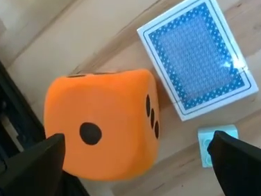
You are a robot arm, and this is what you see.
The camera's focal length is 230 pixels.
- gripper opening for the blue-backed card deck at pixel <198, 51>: 6.6 cm
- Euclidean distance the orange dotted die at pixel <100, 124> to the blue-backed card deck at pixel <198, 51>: 10.1 cm
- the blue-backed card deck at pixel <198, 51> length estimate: 9.2 cm
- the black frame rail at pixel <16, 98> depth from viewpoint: 26.3 cm
